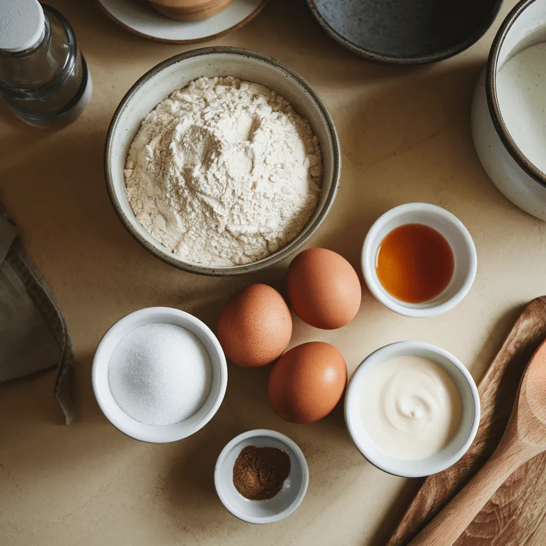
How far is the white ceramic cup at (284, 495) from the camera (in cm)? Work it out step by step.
Endpoints: (213, 476), (309, 476)
Real size ~ 5.9 cm
Size in the image = 309 - 213 = 96 px
Focal length ~ 680 px
Depth = focal length * real size / size in the image = 680 * 5.9 / 96 = 41.8 cm
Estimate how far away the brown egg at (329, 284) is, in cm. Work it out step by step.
Endpoints: (322, 248), (322, 329)
Real size ~ 4.8 cm
Size in the image = 329 - 248 = 81 px
Depth = focal length * real size / size in the image = 680 * 4.8 / 81 = 40.3 cm
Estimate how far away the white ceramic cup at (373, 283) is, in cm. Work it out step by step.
Endpoints: (361, 260), (477, 260)
Real size ~ 7.3 cm
Size in the image = 477 - 361 = 116 px
Depth = focal length * real size / size in the image = 680 * 7.3 / 116 = 42.8 cm
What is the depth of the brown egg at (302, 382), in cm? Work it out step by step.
Endpoints: (308, 342), (308, 423)
Real size ~ 4.8 cm
Size in the image = 423 - 342 = 81 px
Depth = focal length * real size / size in the image = 680 * 4.8 / 81 = 40.3 cm
